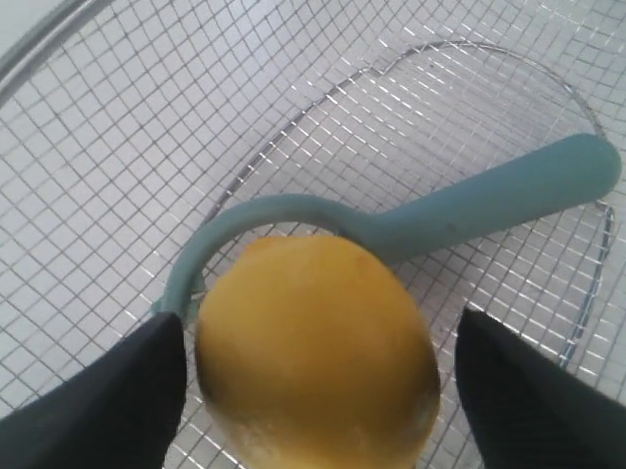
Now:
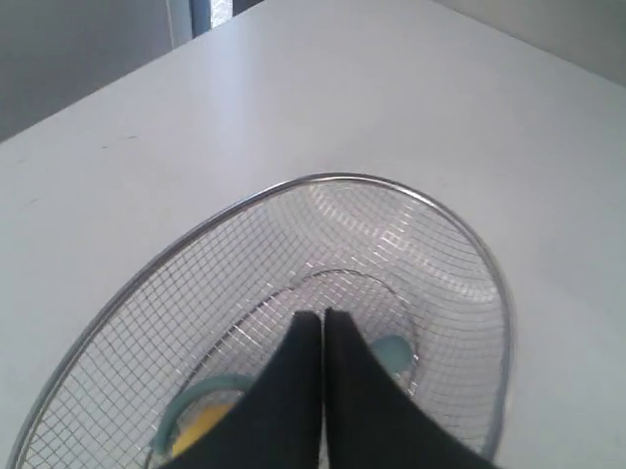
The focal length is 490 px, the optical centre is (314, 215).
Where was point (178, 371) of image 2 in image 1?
[199, 192]
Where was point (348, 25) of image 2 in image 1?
out of view
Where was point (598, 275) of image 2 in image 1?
out of view
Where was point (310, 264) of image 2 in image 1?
[410, 31]
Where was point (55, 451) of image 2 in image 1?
out of view
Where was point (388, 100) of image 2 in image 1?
out of view
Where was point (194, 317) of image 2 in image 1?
[220, 103]
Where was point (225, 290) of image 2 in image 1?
[271, 61]
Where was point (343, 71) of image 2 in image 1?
out of view
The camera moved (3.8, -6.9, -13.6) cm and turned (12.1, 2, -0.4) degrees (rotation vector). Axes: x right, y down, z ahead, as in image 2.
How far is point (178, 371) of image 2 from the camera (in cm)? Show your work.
In image 1: (199, 192)
Lens distortion: small
With the camera's turn undone = (199, 192) rotated by (-12.1, -2, 0.4) degrees = (179, 296)
Shift in y = 296 − 371 = -75 px
Pixels from centre = 296 − 215 = 81 px
Depth = (focal length × move down − pixels from centre × move ahead) / shift = (490 × (-6.9) − 81 × (-13.6)) / (-75) = (-3381 − (-1101.6)) / (-75) = -2279.4 / (-75) = 30.4 cm
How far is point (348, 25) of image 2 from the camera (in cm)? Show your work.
In image 1: out of view, so can't triangulate
Depth by eye ≈ 58.3 cm
